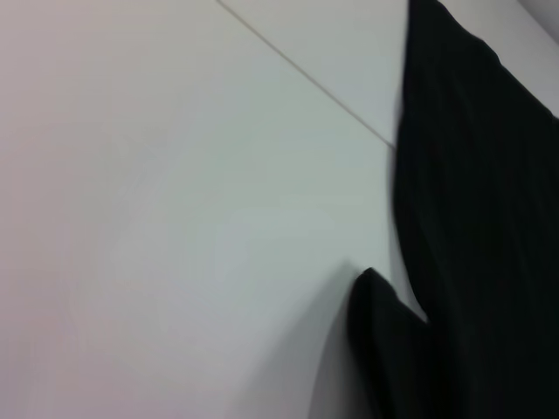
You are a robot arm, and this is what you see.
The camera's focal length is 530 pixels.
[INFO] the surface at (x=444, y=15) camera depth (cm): 55
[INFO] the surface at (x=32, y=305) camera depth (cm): 18
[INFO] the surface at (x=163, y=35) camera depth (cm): 28
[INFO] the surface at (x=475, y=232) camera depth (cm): 38
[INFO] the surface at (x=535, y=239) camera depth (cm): 44
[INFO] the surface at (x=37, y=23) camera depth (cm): 23
